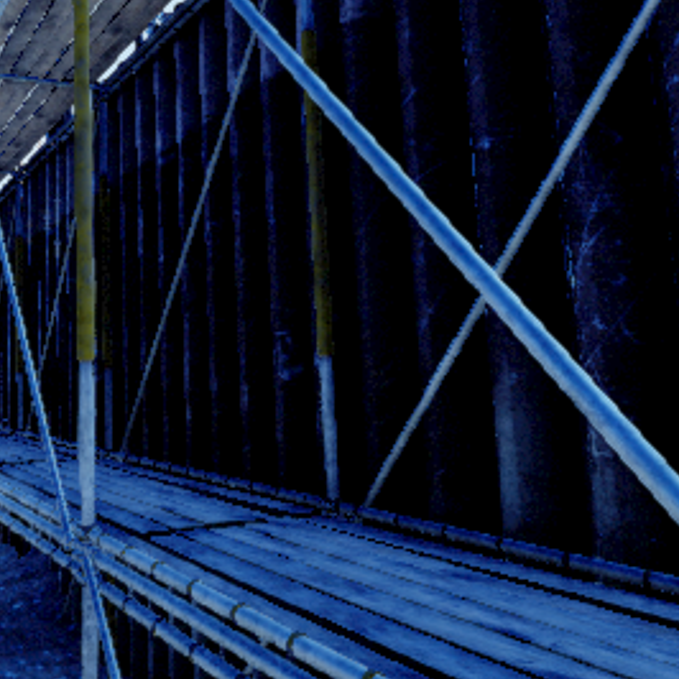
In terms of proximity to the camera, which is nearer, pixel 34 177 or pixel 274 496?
pixel 274 496

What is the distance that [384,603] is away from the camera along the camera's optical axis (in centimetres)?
309

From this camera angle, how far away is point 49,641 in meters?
9.29

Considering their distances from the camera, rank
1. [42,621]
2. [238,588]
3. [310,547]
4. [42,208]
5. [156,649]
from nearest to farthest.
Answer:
1. [238,588]
2. [310,547]
3. [156,649]
4. [42,621]
5. [42,208]

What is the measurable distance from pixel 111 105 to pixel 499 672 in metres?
7.64

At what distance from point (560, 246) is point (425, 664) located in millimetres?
2112

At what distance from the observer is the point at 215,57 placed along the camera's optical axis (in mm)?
6519

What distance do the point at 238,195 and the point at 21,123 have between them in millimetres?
4832

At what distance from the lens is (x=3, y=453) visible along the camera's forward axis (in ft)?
28.3

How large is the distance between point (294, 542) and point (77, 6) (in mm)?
3051

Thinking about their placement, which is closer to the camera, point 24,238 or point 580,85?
point 580,85

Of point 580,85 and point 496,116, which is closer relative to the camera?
point 580,85

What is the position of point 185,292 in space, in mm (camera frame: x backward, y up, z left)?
(-6917, 416, 1361)

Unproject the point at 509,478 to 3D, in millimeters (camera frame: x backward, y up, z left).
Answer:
(-4044, -610, -719)

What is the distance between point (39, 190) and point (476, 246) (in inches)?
334

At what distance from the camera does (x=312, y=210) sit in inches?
197

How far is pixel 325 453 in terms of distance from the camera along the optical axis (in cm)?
498

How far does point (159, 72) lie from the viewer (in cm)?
736

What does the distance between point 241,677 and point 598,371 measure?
1.88 m

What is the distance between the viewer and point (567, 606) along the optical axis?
10.5ft

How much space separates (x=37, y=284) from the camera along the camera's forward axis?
11.4 meters

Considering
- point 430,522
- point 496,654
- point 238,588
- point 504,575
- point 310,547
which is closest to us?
point 496,654

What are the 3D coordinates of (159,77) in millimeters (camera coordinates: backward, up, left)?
(-7354, 2483, 1714)
